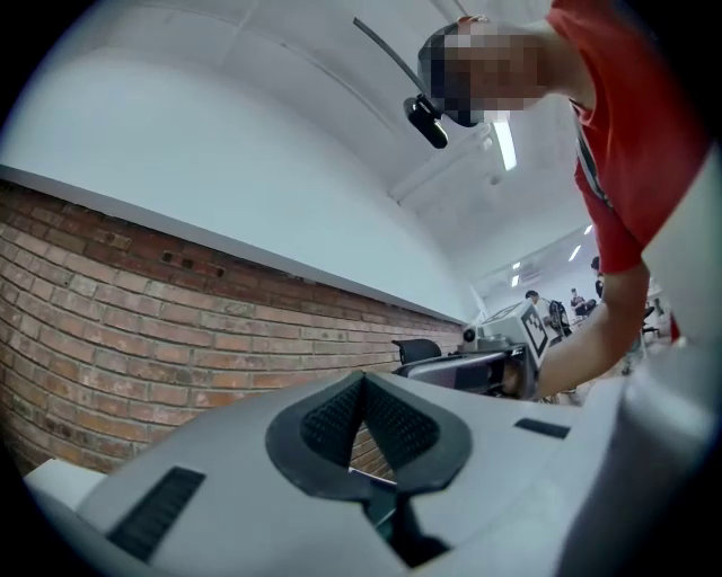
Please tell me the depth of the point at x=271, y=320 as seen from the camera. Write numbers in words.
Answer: two feet
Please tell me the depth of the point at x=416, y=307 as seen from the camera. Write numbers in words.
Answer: four feet
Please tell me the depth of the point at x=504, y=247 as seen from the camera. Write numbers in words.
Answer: eight feet
